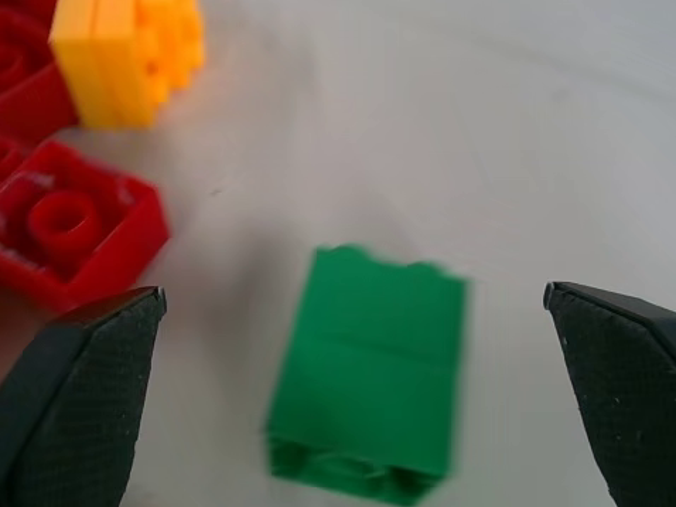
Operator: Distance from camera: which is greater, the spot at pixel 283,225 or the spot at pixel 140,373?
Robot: the spot at pixel 283,225
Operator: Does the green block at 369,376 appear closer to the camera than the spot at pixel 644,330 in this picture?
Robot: no
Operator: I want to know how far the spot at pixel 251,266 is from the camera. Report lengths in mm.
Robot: ~151 mm
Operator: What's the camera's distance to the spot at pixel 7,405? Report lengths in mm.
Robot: ~61 mm
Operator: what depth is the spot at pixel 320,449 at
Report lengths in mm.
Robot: ~103 mm
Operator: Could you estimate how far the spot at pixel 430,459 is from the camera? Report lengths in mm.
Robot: ~103 mm
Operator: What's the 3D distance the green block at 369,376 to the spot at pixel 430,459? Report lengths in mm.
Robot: ~19 mm
